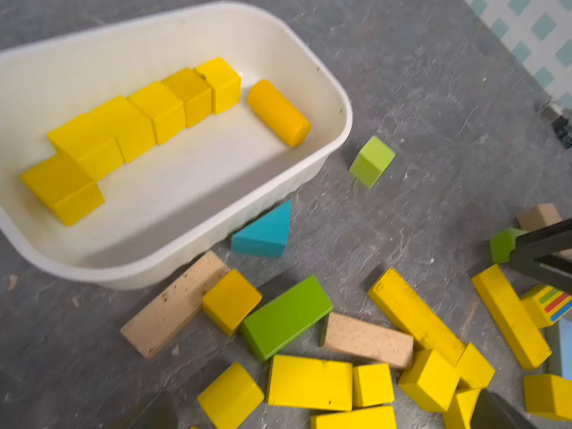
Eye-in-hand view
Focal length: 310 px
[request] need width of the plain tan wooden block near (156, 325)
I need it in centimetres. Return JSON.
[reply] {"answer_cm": 2.7}
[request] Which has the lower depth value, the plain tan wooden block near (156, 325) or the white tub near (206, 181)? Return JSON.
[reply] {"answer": "plain tan wooden block"}
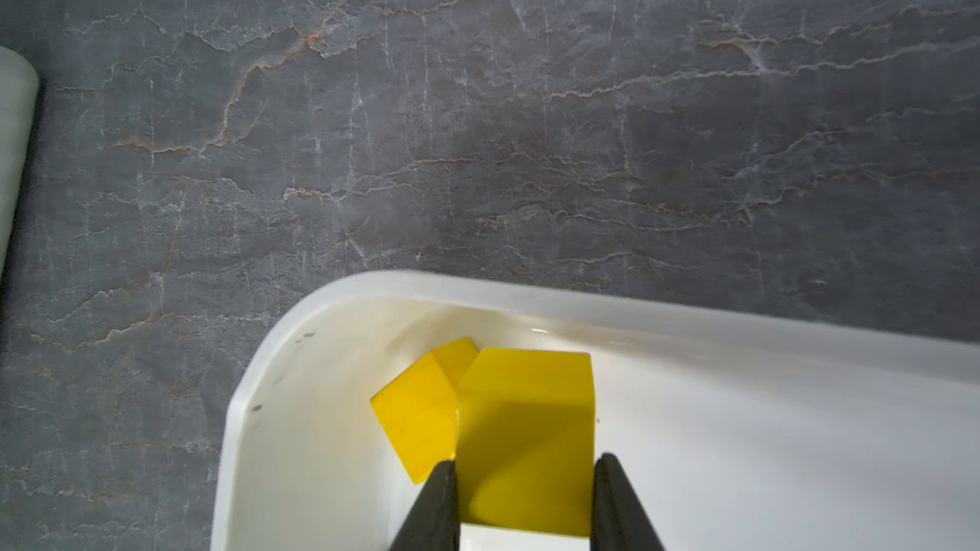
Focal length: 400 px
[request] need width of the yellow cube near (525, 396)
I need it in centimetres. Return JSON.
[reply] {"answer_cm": 2.9}
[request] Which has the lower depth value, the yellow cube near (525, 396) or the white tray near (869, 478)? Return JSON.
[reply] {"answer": "yellow cube"}
